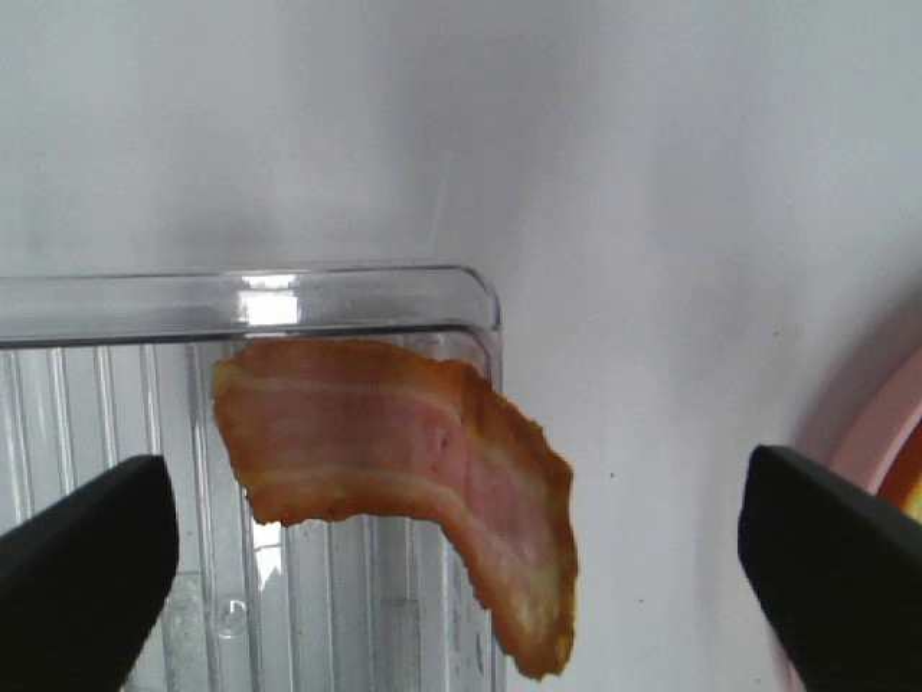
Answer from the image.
**Question:** How much reach is still needed along the approach axis to get level with the bacon seen at (404, 462), in cm? Roughly is fine.
**Answer:** 6 cm

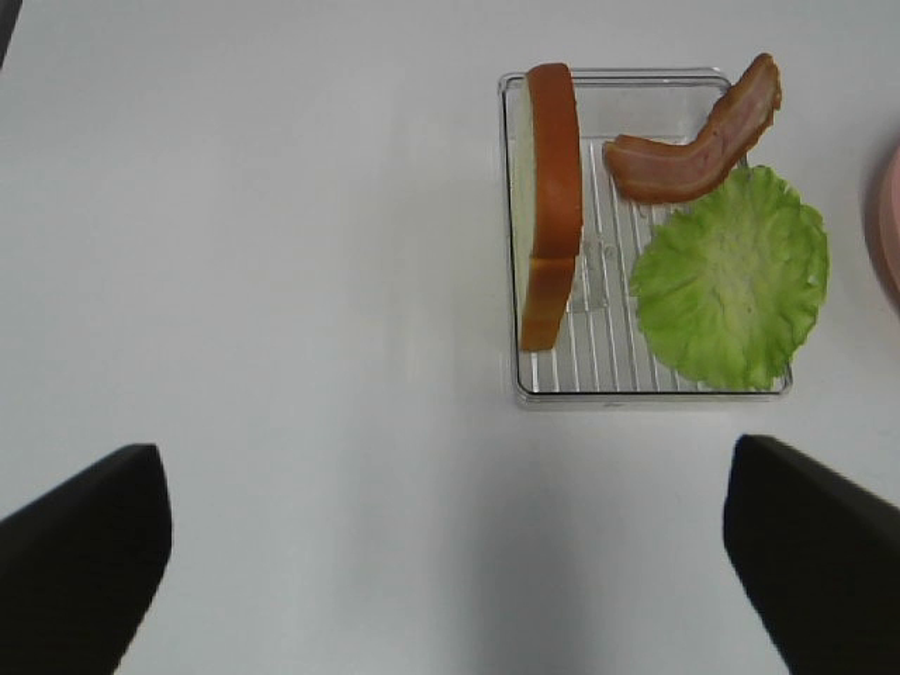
**Question:** How much reach is still needed along the approach axis to get level with the upright bread slice seen at (544, 197), in cm? Roughly is fine.
**Answer:** 18 cm

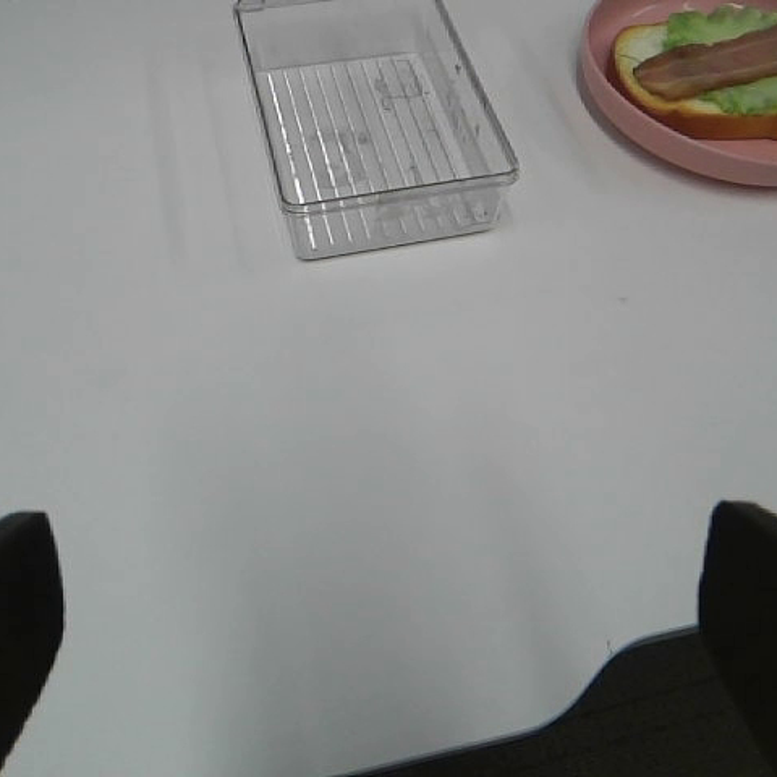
**Question:** How much reach is still needed along the approach axis to get level with the pink plate seen at (708, 159), in cm? Roughly is fine.
**Answer:** 39 cm

